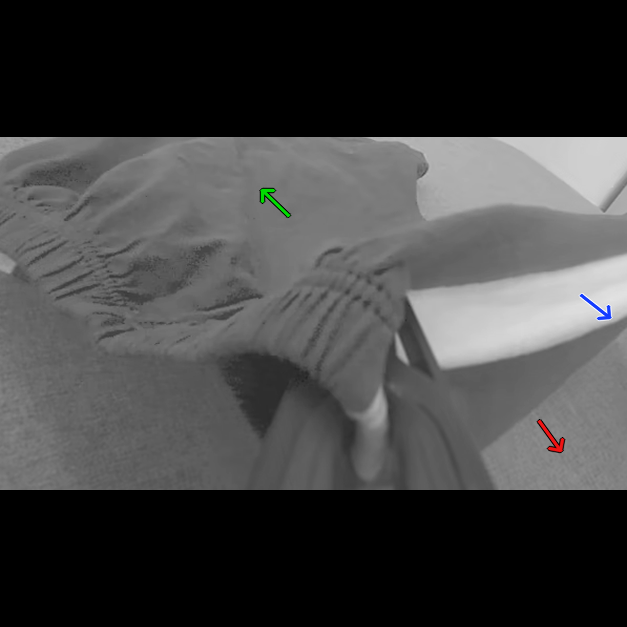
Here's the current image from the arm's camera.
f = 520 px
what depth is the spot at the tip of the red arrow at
25.8 cm
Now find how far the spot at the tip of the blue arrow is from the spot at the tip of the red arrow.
12.0 cm
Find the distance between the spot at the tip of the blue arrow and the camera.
16.6 cm
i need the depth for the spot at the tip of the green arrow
27.0 cm
